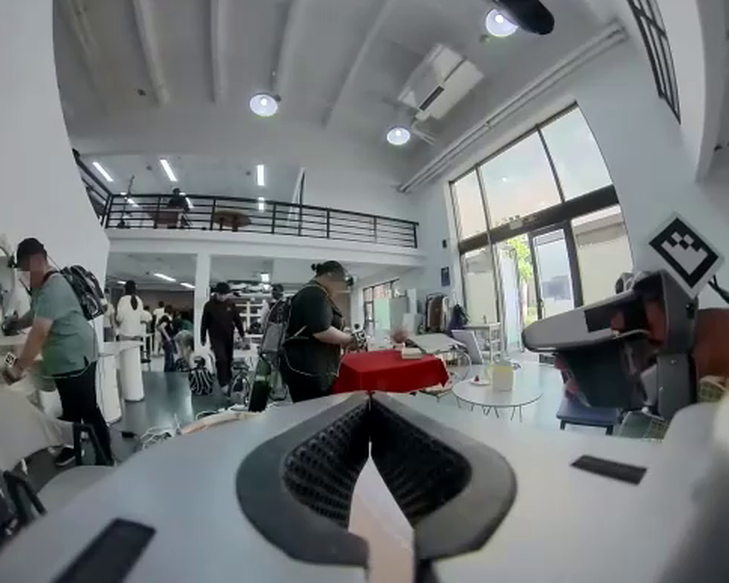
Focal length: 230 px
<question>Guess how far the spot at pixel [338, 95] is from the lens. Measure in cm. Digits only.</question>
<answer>423.5</answer>
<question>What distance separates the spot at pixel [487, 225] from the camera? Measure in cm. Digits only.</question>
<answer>456.2</answer>
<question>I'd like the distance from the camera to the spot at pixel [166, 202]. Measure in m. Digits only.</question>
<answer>3.957</answer>
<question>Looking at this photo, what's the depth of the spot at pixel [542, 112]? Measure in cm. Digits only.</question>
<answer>289.9</answer>
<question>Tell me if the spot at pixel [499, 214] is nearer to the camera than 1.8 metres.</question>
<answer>no</answer>
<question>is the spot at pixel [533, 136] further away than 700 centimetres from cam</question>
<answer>no</answer>
